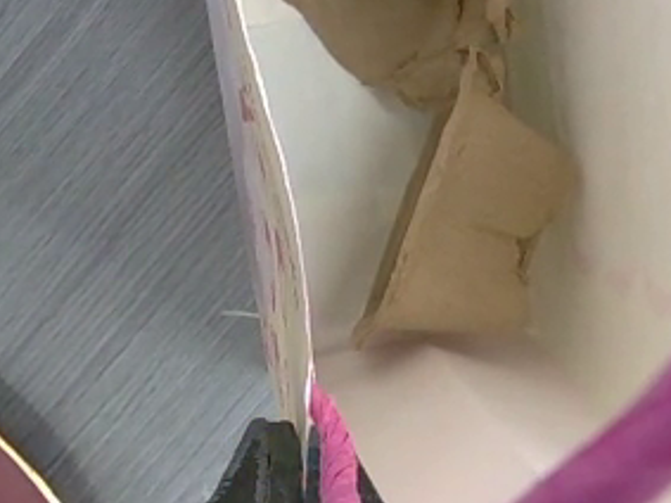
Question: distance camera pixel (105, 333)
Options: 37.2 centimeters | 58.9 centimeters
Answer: 37.2 centimeters

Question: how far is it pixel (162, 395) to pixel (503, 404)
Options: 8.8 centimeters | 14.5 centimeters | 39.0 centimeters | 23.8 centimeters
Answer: 14.5 centimeters

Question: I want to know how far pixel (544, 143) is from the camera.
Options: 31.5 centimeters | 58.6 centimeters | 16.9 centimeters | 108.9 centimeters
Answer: 31.5 centimeters

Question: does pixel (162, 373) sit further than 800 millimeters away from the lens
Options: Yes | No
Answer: No

